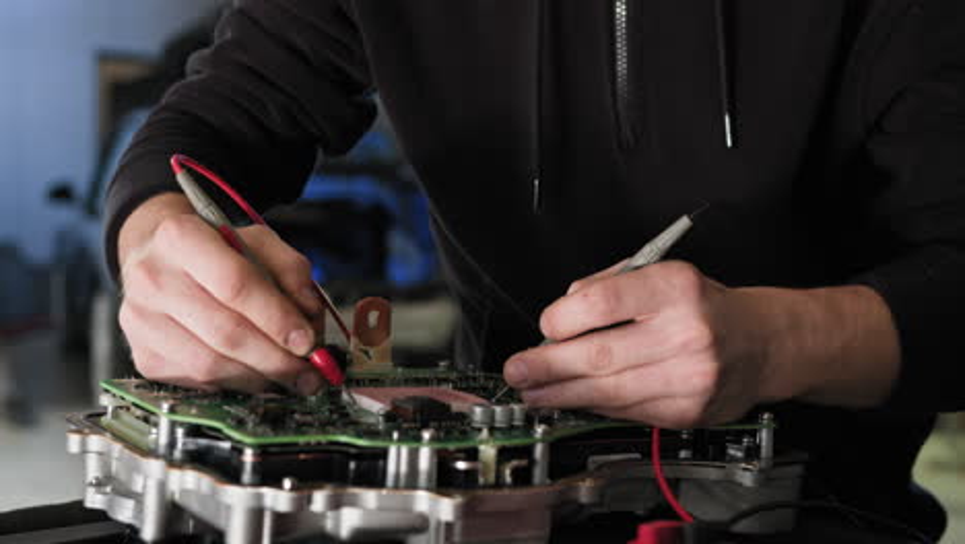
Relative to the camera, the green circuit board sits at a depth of 73.9 cm.
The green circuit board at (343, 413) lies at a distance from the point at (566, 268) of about 35.8 cm.
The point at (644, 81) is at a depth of 99.6 cm.
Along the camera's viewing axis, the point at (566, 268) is 106.3 cm out.
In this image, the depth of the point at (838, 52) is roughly 96.7 cm.
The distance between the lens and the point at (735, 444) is 79.1 cm.
